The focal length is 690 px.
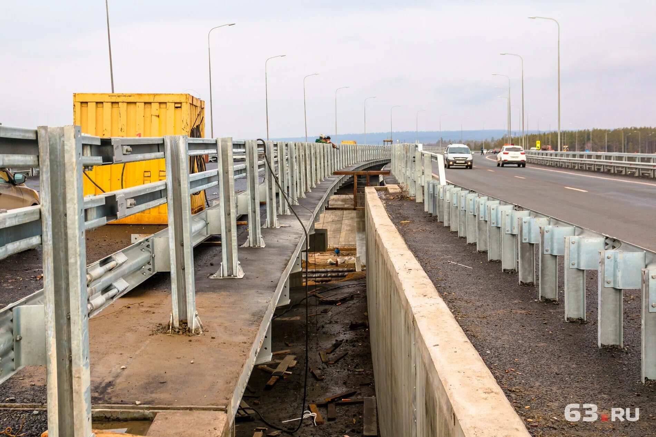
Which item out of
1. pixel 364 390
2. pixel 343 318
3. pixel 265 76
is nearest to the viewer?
pixel 364 390

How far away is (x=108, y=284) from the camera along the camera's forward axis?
3756 millimetres

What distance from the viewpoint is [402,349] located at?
5.77 meters

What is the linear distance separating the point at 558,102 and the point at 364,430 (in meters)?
46.2

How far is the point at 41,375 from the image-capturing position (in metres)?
4.56

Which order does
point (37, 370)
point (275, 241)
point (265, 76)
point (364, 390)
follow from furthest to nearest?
point (265, 76) > point (364, 390) > point (275, 241) > point (37, 370)

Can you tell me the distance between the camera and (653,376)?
4.27m

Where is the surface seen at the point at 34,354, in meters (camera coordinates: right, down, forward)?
(-1.23, 0.57, 2.91)

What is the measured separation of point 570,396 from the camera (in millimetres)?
4082

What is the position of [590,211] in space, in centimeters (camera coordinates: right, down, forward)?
(598, -16, 1577)

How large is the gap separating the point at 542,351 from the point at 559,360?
0.64ft

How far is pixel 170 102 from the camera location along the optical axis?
1308 cm

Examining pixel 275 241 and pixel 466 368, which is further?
pixel 275 241

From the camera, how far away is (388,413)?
747cm

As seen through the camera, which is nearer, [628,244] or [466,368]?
[466,368]

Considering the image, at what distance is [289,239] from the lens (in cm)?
976

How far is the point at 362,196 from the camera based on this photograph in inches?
1485

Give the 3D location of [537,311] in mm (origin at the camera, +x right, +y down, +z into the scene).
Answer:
(1838, 821, 6082)

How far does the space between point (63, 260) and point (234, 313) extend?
2.77 metres

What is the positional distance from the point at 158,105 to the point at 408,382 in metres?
9.45

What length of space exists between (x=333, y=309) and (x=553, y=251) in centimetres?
1261

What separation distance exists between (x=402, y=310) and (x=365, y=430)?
154 inches

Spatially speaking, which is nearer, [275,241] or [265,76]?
[275,241]
